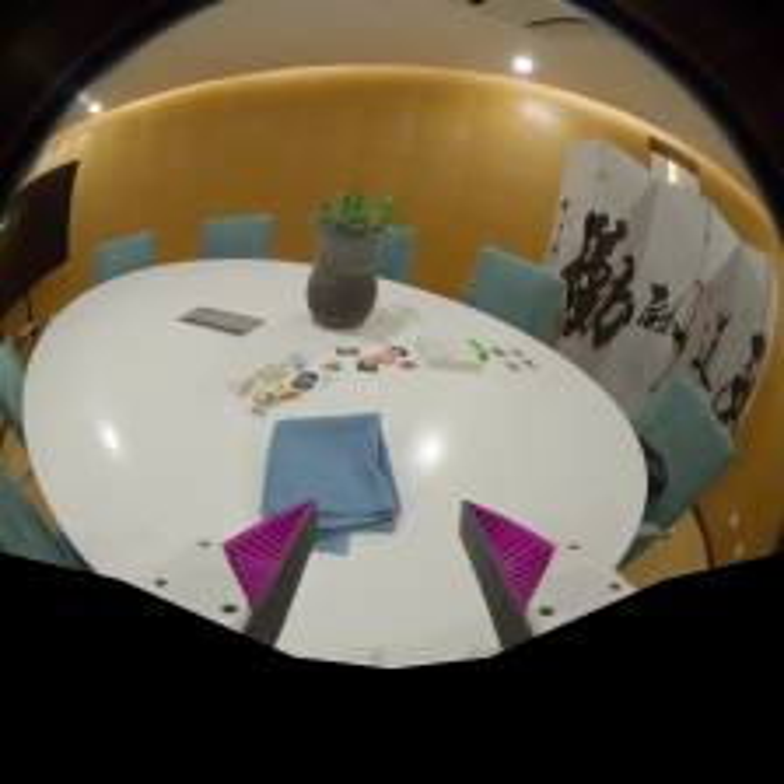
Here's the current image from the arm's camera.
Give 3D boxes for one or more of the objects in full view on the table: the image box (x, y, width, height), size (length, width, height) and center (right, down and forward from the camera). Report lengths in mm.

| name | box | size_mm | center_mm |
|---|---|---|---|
| blue folded cloth | [262, 413, 140, 140] | [192, 185, 61] | [-86, 125, 413] |

